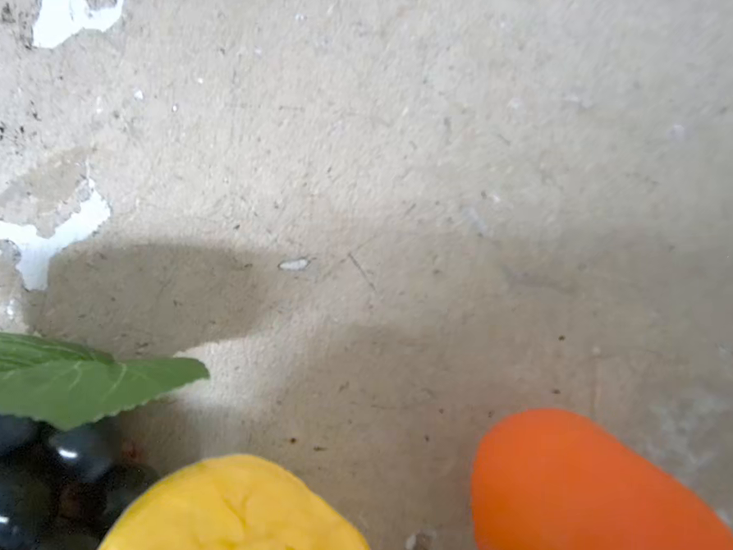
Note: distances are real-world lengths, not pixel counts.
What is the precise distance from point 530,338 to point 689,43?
0.07 m

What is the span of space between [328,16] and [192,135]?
0.04 m

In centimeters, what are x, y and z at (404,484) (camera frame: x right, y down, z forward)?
(0.8, 4.6, 13.4)

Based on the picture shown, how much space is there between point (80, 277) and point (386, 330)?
0.09m

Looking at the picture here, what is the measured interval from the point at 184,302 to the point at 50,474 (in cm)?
5.3

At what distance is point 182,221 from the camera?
5.68 inches

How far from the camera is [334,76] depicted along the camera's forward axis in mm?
149

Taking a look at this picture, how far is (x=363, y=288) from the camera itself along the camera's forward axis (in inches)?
5.55

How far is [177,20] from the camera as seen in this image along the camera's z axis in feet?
0.50

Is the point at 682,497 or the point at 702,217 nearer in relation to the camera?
the point at 682,497

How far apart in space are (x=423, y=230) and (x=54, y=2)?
0.13 meters

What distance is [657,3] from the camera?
0.15 metres

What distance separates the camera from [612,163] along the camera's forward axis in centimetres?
14.4

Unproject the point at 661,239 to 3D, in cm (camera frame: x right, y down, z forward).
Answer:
(6.0, -0.6, 14.1)

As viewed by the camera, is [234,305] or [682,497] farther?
[234,305]

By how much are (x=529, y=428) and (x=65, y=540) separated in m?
0.09

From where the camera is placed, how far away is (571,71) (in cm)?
14.7

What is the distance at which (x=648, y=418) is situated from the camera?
136 mm

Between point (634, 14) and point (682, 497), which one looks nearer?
point (682, 497)

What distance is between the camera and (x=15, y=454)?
101 millimetres

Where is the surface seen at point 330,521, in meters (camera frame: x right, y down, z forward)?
(-0.006, 0.038, 0.091)
